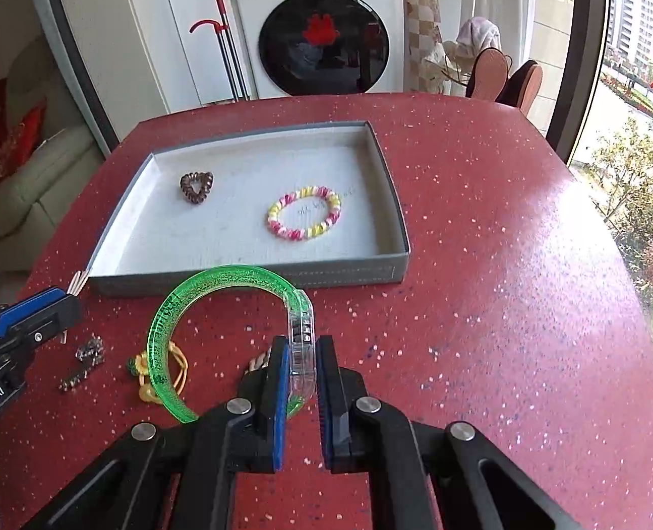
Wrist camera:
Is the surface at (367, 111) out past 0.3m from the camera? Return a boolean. true
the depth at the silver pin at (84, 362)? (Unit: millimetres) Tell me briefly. Along the camera's viewing axis, the silver pin at (84, 362) is 207mm out.
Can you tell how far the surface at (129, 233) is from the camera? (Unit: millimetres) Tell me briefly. From the viewpoint of this photo, the surface at (129, 233) is 304mm away.
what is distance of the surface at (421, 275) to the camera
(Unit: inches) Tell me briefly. The range from the camera to the surface at (421, 275) is 9.9in.
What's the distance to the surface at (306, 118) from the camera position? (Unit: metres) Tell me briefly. From where the picture was taken, the surface at (306, 118) is about 0.434m away.
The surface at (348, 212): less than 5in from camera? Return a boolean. false
